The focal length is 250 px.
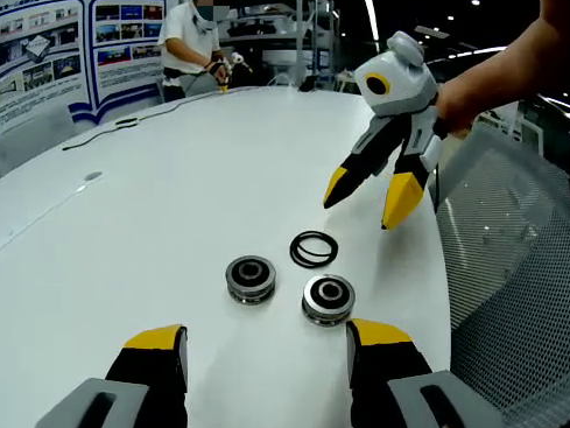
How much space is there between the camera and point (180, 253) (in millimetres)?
237

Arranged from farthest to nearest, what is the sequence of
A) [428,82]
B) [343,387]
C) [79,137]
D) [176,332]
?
[79,137], [428,82], [343,387], [176,332]

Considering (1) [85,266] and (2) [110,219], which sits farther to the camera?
(2) [110,219]

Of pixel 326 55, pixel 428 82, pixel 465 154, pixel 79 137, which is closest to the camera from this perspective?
pixel 428 82

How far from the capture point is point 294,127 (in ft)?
2.093

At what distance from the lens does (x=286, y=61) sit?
2.638 meters

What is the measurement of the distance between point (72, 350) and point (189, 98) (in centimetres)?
133.4

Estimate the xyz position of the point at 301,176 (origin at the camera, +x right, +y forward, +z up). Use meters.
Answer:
(0.026, 0.390, 0.059)

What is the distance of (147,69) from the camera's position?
192.0 cm

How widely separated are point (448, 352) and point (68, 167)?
776mm

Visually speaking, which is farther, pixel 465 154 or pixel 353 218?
pixel 465 154

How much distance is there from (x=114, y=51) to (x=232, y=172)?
7.586ft

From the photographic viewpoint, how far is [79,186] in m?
0.354

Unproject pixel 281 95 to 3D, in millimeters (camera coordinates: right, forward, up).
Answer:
(-9, 1206, 630)

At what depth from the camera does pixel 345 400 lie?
0.420 feet

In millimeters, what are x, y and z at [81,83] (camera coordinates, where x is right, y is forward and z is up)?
(-1701, 1335, 1125)

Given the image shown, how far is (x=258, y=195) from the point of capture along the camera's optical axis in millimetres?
338

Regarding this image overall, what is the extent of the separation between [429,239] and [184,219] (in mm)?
305

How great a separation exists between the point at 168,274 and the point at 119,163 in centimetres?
36.8

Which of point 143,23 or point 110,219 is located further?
point 143,23

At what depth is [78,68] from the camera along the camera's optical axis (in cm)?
124.2

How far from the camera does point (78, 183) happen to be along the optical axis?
1.189 ft

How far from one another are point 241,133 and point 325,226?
1.287ft
